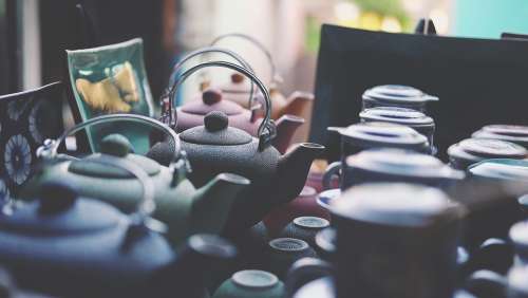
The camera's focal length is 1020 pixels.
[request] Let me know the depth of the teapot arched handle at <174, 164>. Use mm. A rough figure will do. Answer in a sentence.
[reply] That's 872 mm.
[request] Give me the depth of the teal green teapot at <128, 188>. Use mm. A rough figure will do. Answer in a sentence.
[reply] I'd say 831 mm.
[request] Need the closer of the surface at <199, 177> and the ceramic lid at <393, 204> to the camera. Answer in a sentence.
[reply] That would be the ceramic lid at <393, 204>.
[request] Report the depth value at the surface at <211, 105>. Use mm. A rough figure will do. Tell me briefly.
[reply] 1160 mm.
